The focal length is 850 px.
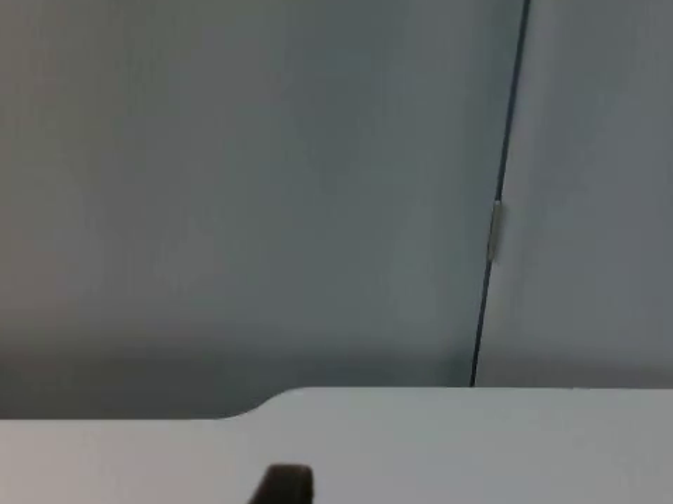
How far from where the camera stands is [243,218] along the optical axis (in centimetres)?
56.3

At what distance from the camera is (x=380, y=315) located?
0.608 metres

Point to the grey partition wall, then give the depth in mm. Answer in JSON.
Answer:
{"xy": [208, 163], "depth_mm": 540}

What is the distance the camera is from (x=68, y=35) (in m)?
0.494

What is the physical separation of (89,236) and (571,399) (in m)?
0.347

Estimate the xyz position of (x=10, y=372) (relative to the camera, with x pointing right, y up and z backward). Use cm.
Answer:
(-24.4, -9.1, -64.5)

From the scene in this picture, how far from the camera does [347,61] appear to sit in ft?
1.641

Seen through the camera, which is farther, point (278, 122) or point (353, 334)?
point (353, 334)

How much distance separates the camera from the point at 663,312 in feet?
1.970

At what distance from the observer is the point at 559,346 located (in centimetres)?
62.1

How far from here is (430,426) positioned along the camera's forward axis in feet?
1.880

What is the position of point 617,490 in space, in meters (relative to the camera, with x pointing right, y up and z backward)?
(0.175, -0.149, -0.527)

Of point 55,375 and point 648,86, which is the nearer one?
point 648,86

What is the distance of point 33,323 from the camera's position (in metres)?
0.617

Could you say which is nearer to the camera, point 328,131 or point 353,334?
point 328,131

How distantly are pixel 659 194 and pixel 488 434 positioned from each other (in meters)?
0.190

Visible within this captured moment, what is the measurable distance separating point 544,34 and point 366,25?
0.100 metres

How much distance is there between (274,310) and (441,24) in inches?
9.12
